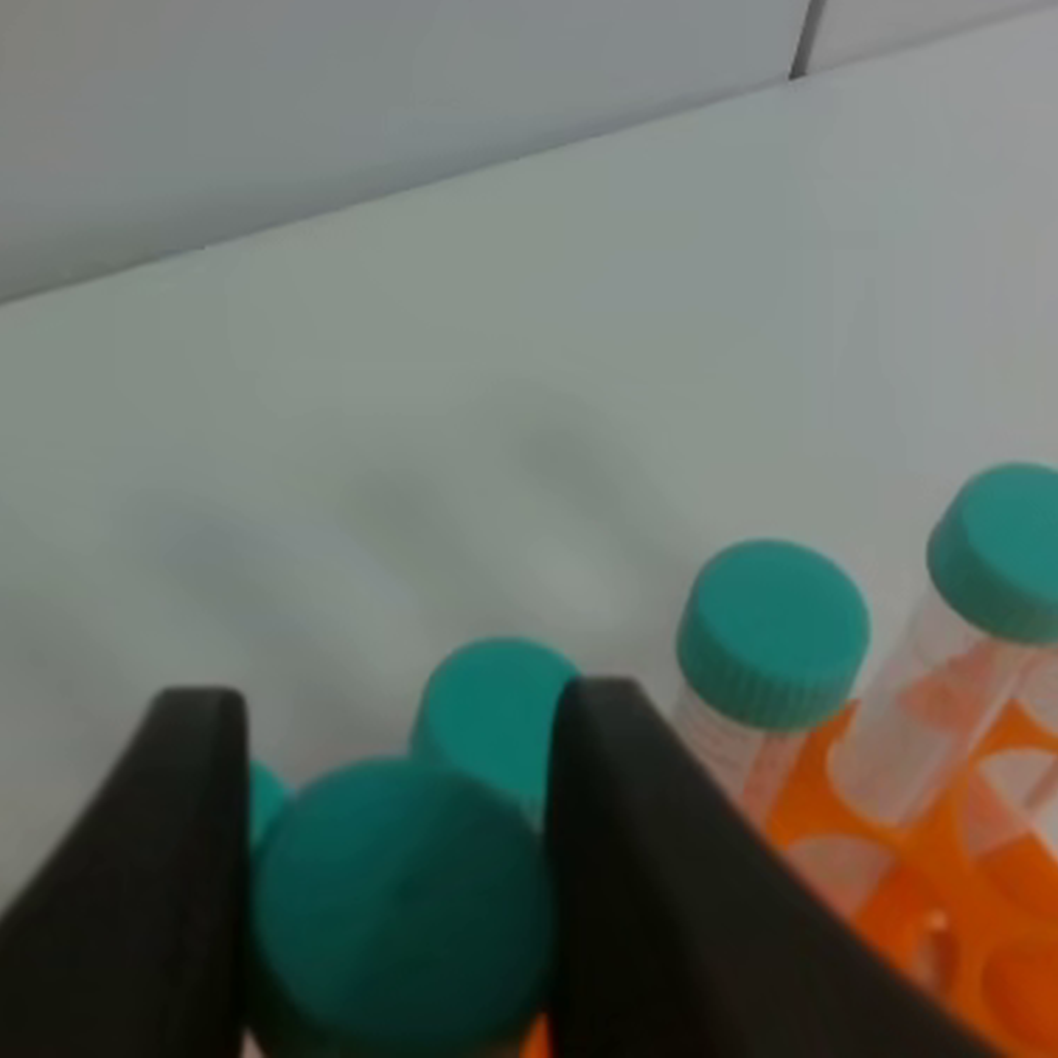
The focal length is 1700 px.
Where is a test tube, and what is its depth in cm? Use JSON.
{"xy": [773, 638], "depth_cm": 18.9}
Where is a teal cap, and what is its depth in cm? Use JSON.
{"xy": [1022, 554], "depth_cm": 20.1}
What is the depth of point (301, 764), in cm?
30.1
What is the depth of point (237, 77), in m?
0.363
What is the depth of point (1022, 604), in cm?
19.9
